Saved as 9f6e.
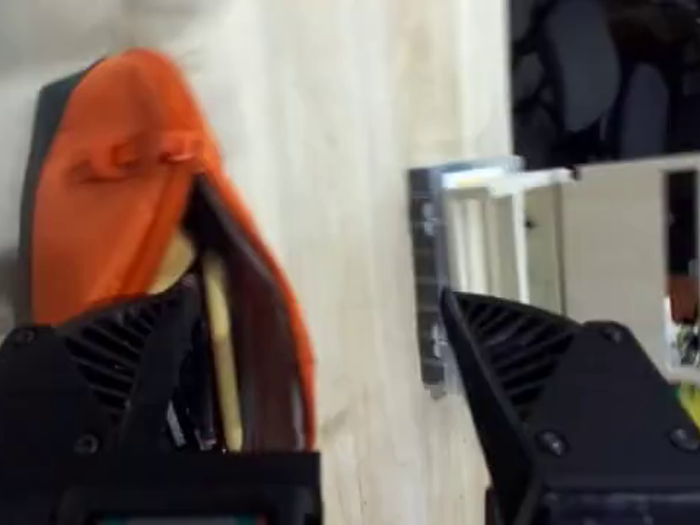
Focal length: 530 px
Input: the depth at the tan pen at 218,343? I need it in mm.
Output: around 280 millimeters
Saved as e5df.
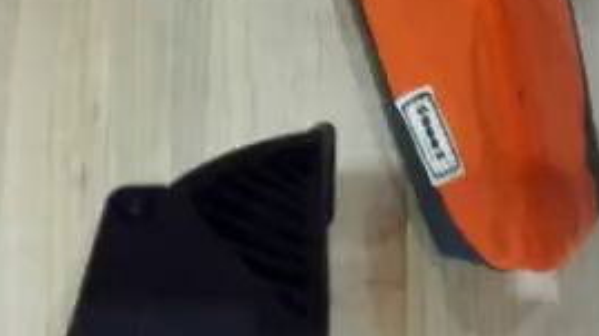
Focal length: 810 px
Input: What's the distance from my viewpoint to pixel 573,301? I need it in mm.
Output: around 350 millimeters
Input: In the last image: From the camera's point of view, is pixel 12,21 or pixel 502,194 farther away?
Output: pixel 12,21
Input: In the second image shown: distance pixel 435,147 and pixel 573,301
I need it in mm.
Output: around 119 millimeters
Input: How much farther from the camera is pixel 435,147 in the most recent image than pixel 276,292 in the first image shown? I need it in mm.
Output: 41 millimeters
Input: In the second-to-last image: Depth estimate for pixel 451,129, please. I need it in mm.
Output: around 497 millimeters
